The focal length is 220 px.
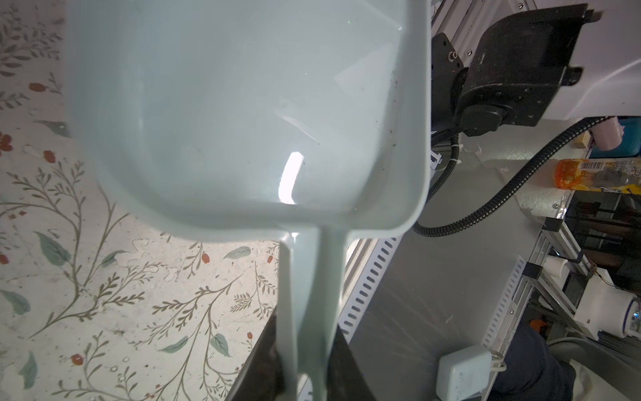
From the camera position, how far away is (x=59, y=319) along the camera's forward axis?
0.20 metres

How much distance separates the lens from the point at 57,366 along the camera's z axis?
7.86 inches

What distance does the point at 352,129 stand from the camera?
99 millimetres

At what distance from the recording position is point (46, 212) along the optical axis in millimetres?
186

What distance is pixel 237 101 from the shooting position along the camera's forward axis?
7.4 cm

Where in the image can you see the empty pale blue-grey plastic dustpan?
[243,104]

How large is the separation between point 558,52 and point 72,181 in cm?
41.0

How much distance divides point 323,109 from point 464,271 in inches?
18.51

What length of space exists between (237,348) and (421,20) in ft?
1.03

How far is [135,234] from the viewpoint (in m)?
0.21

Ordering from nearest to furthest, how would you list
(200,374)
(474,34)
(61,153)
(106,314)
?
1. (61,153)
2. (106,314)
3. (200,374)
4. (474,34)

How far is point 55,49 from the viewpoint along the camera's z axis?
177mm

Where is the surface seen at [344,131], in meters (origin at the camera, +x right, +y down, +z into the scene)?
(0.018, -0.027, 0.097)

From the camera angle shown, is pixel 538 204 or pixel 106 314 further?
pixel 538 204

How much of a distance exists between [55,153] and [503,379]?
0.92 meters

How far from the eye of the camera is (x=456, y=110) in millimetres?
254

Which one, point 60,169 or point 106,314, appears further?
point 106,314

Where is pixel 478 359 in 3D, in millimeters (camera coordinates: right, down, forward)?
(331, 278, 418)
